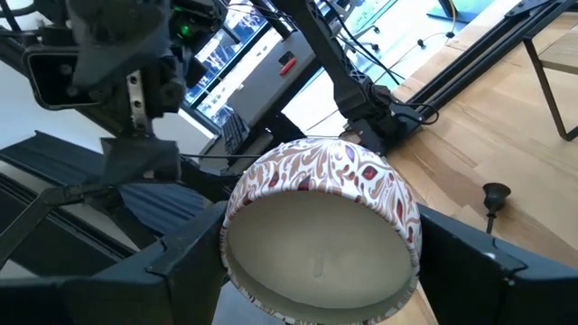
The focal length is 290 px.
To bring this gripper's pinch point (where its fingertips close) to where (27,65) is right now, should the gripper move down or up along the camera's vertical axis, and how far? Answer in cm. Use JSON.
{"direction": "up", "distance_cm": 9.5}

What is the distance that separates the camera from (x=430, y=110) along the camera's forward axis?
614mm

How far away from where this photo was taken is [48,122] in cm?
292.3

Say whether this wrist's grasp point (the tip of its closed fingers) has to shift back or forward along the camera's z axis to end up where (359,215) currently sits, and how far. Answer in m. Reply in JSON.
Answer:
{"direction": "back", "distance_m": 0.020}

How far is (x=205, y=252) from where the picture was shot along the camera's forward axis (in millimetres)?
78

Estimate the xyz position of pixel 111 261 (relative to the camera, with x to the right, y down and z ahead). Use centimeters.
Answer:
(-153.2, 81.3, 242.0)

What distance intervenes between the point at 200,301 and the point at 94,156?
344.4cm

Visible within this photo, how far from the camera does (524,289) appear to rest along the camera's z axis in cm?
5.6

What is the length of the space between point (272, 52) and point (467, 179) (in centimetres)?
114.8

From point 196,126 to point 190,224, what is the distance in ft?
12.82

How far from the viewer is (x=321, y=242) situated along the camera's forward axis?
0.322ft

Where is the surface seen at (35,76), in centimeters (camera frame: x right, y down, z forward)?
(-20.6, -7.0, 23.0)

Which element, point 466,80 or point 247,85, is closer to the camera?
point 466,80

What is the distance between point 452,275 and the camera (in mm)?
77

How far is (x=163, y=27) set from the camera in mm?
209

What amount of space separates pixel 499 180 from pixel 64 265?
2995 mm

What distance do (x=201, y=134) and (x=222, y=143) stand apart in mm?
2644

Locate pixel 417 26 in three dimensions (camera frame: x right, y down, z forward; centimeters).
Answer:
(118.8, -133.2, 281.6)

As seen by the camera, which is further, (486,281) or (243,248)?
(243,248)

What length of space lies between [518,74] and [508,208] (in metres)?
0.28

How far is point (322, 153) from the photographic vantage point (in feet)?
0.28

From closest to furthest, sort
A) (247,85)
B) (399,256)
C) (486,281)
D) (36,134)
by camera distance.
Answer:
(486,281)
(399,256)
(247,85)
(36,134)

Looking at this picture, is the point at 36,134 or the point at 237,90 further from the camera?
the point at 36,134

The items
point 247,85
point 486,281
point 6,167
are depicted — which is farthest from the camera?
point 6,167

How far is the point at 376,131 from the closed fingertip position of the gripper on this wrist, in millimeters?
577

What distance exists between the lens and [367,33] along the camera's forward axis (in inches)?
140.46

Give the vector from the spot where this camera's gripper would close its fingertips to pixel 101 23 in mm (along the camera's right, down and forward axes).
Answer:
(-141, -114, 86)
